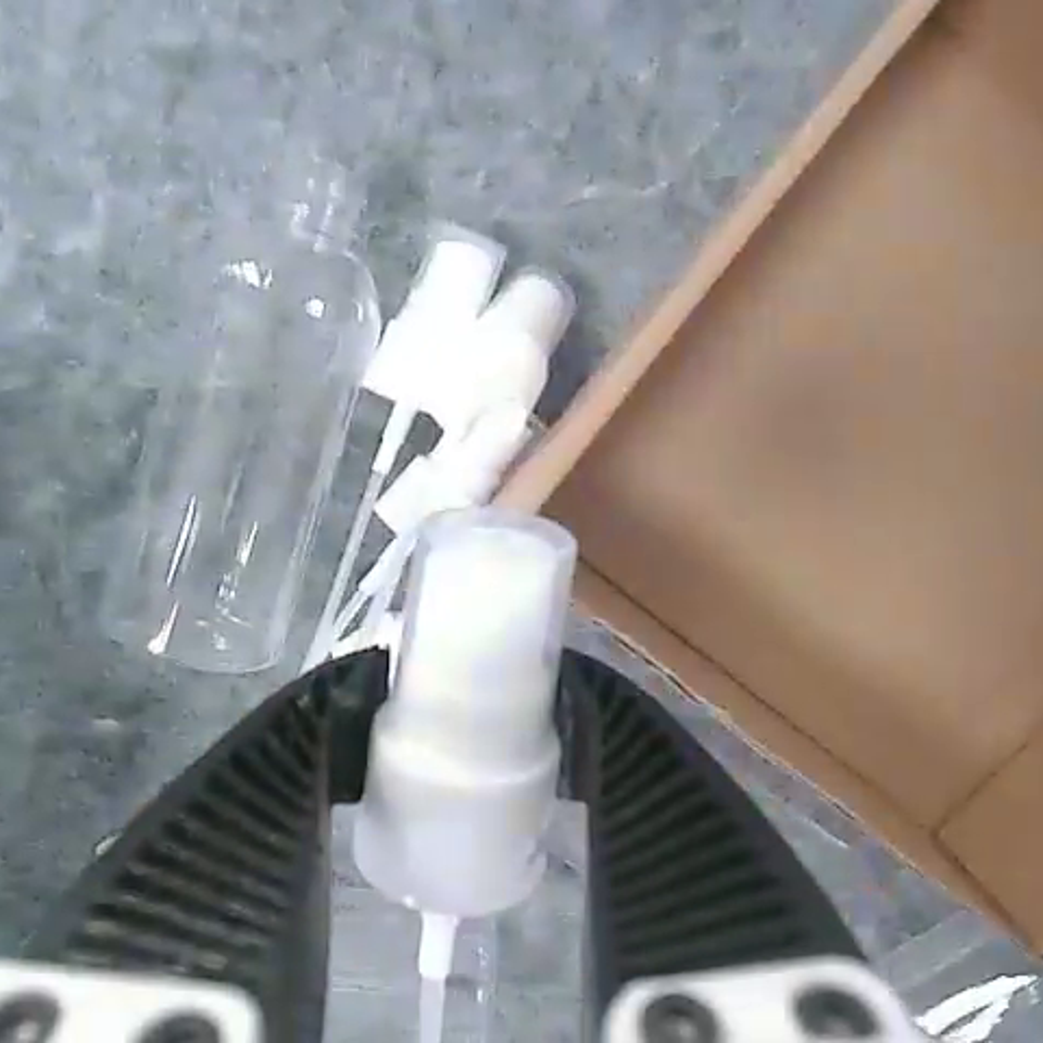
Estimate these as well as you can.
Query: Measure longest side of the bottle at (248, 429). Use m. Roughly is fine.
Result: 0.13 m
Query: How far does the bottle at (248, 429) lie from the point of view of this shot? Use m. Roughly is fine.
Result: 0.25 m
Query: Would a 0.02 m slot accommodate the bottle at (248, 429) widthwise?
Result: No
